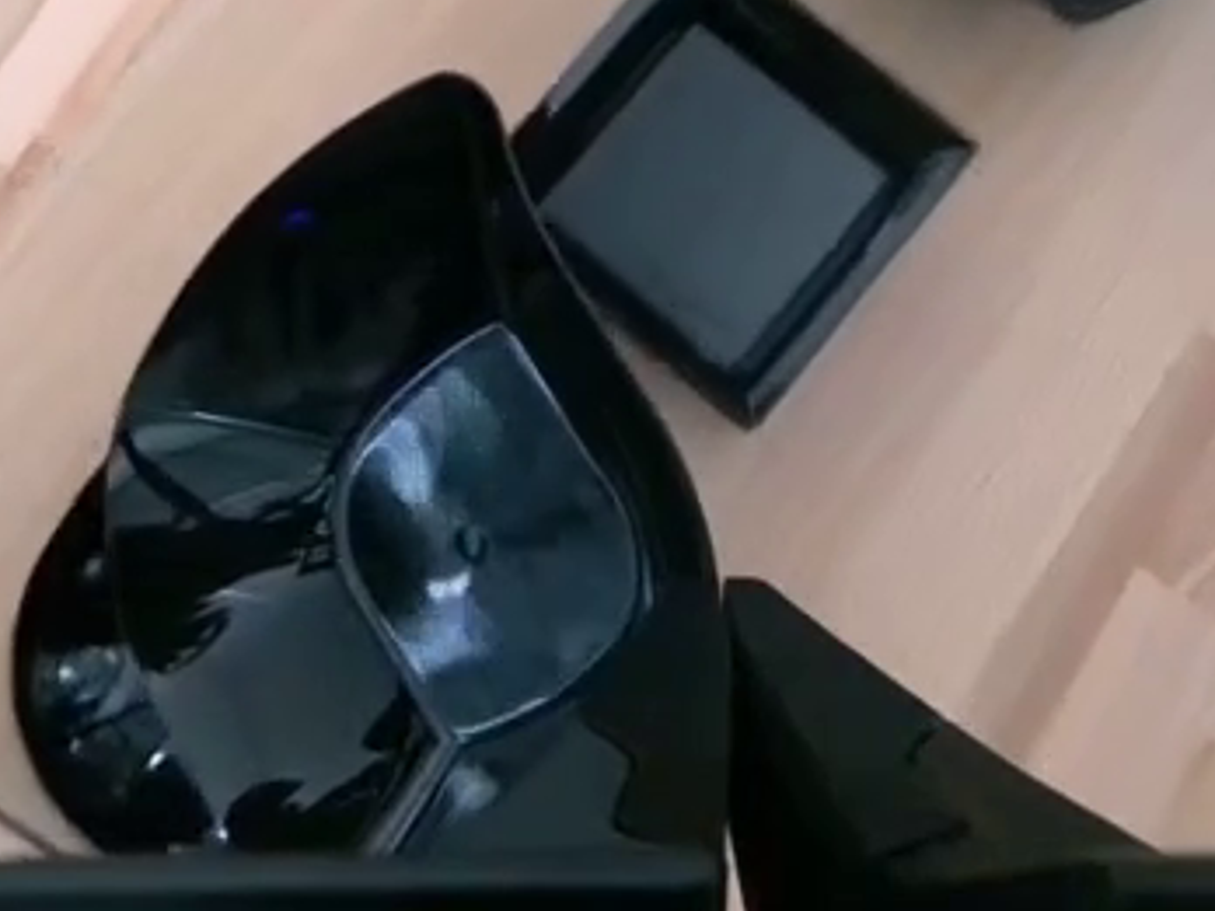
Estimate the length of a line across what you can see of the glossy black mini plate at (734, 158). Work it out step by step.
True size ≈ 6.2 cm
Edge pixels: (578, 59), (864, 289)
Apparent size = √((864 − 578)² + (289 − 59)²) = 367 px
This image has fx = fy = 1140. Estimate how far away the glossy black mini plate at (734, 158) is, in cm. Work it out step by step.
Depth = focal length × true size / apparent size = 1140 × 6.2 / 367 = 19.3 cm
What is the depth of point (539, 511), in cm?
13.0
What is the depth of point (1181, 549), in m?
0.36
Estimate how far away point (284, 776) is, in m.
0.14
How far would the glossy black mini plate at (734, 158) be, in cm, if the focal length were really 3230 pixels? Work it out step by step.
Depth = focal length × true size / apparent size = 3230 × 6.2 / 367 = 54.6 cm
